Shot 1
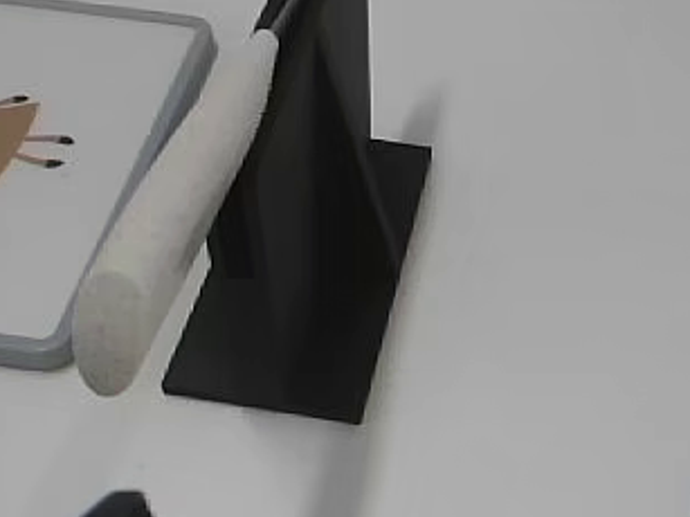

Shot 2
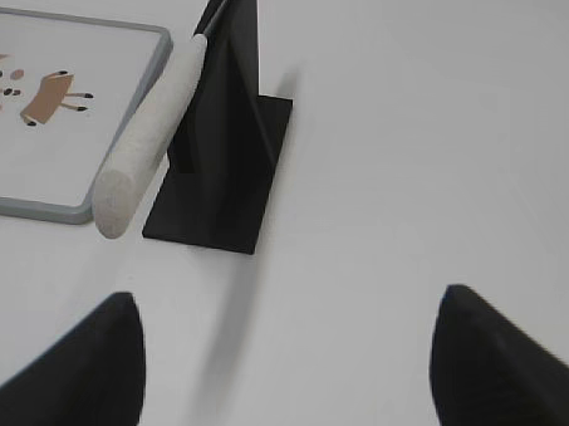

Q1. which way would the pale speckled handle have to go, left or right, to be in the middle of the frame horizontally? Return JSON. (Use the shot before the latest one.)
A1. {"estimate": "right"}

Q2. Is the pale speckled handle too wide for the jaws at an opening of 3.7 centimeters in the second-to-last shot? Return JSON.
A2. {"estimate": false}

